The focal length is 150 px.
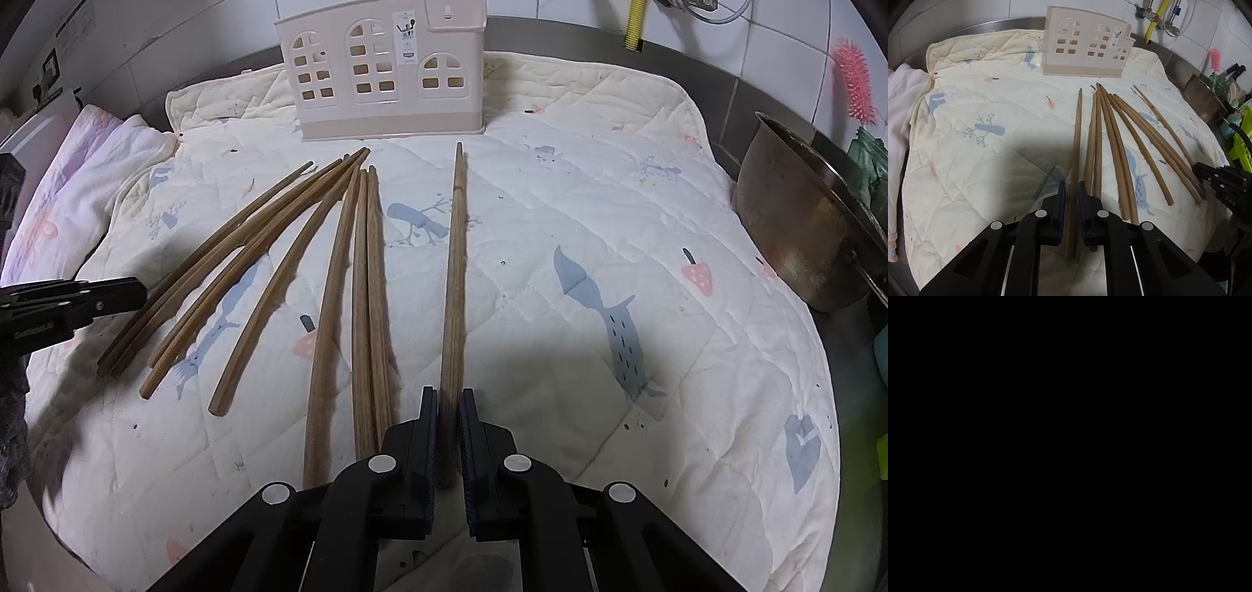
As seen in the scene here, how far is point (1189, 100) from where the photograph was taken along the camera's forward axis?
1.074 ft

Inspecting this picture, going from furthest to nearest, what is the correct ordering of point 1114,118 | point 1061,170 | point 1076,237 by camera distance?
point 1114,118 > point 1061,170 > point 1076,237

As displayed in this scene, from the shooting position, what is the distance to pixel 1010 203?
0.12 metres

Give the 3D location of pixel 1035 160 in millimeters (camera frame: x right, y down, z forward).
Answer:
(-37, 14, 151)

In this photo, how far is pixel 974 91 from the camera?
202 mm

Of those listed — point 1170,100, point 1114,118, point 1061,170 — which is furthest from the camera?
point 1170,100

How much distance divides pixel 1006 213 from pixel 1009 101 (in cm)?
15.8

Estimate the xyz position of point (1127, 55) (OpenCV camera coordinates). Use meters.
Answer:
(0.130, -0.212, 0.265)

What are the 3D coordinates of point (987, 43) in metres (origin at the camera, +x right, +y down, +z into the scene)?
(-0.178, -0.225, 0.214)

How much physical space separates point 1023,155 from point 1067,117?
0.08m

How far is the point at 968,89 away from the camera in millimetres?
201

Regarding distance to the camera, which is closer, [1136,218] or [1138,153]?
[1136,218]

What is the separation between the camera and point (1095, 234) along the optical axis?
6.4 centimetres

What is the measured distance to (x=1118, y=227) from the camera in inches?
2.50

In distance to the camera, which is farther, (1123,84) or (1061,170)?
(1123,84)

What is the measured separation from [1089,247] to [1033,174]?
0.09 meters

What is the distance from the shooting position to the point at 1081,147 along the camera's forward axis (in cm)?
17.2

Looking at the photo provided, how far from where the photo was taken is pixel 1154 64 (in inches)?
16.64

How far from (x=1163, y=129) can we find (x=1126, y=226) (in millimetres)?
224

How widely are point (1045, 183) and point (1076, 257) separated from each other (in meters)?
0.08

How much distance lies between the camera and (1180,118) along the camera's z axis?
262 millimetres

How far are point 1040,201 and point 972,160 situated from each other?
89 mm

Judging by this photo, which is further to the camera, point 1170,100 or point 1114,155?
point 1170,100
